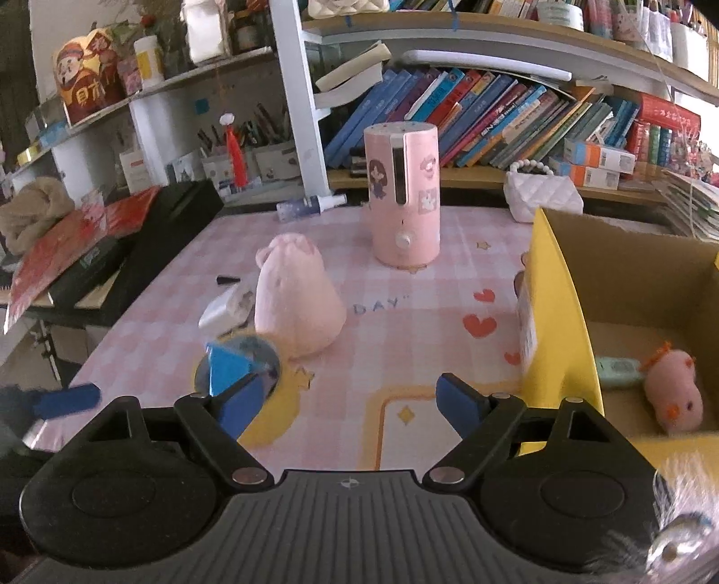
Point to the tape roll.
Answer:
(243, 364)

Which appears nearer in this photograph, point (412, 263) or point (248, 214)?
point (412, 263)

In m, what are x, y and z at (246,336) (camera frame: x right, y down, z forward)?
(-0.087, 0.032, 0.279)

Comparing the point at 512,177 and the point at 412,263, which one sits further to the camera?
the point at 512,177

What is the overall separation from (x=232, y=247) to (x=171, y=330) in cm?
19.0

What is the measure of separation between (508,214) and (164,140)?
0.79m

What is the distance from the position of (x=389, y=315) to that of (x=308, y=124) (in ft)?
1.16

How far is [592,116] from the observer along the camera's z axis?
17.36 inches

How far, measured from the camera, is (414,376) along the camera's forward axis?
0.910ft

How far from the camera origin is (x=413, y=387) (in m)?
0.27

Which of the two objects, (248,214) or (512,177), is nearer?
(512,177)

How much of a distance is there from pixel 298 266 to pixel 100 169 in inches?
41.19

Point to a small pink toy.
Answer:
(674, 395)

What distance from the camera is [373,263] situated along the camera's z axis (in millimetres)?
422

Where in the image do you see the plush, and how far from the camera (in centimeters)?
(299, 297), 27.4 centimeters

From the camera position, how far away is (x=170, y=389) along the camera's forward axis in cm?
29.1

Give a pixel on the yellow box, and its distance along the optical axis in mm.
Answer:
(557, 315), 181 mm

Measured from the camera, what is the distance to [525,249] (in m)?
0.41

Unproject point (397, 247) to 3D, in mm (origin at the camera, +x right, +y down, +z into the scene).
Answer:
(58, -60, 390)

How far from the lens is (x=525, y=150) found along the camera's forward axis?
0.52 m

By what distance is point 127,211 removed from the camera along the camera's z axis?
580 mm
